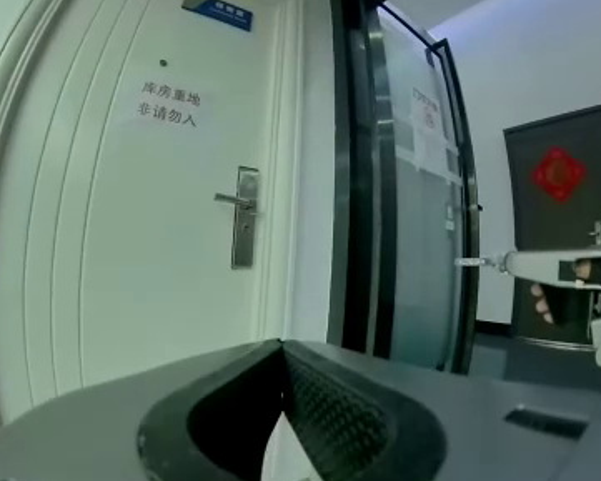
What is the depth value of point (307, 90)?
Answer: 96.8 cm
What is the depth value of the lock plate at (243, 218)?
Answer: 81.3 cm
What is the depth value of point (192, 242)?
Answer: 71.9 cm
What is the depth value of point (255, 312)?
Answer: 82.4 cm
